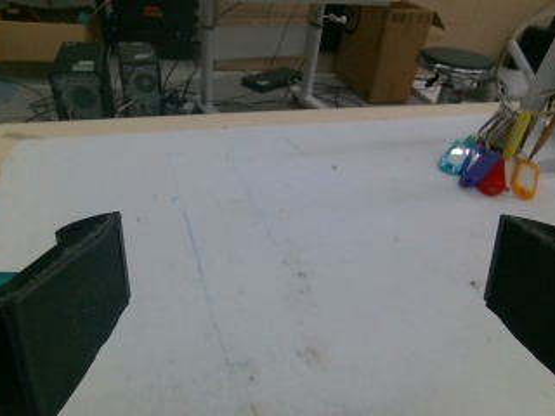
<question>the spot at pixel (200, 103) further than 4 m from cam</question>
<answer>No</answer>
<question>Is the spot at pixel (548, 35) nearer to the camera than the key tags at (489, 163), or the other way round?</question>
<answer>The key tags at (489, 163)</answer>
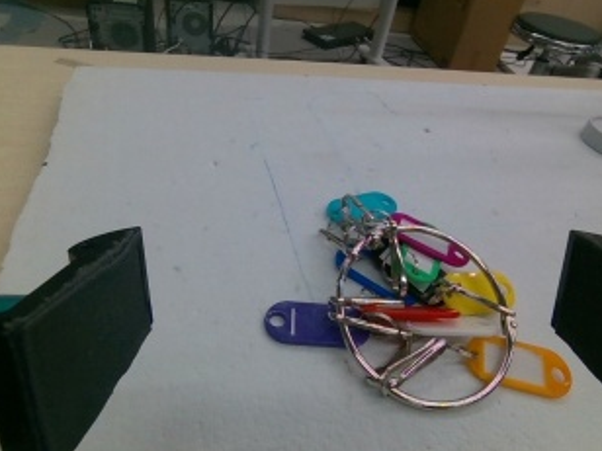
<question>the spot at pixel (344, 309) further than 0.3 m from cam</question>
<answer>No</answer>
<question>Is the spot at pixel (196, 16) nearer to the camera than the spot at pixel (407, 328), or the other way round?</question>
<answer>The spot at pixel (407, 328)</answer>
